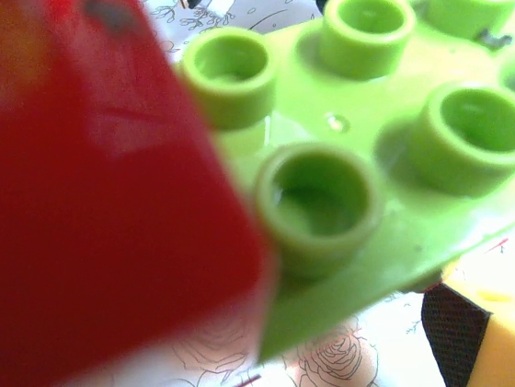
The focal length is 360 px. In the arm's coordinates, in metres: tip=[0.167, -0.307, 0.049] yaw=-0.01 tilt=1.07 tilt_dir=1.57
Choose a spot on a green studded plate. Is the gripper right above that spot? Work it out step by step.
Green studded plate: pixel (389, 128)
Going straight down, the gripper lands at: (253, 326)
Error right in the picture: about 0.022 m
Error up in the picture: about 0.011 m
Picture right, in the arm's axes = (cos(yaw), sin(yaw)) = (cos(-0.01), sin(-0.01)) = (1.000, -0.010)
Picture up, in the arm's axes = (-sin(yaw), cos(yaw)) = (0.010, 1.000)
Move = error right * picture right + error up * picture up = 0.022 * (1.000, -0.010) + 0.011 * (0.010, 1.000) = (0.022, 0.011) m
Target = tip + move = (0.167, -0.307) + (0.022, 0.011) = (0.189, -0.296) m
Length of the move = sqrt(0.022^2 + 0.011^2) = 0.025 m
Lined up (within 0.02 m)? 0.025 >= 0.02, so no
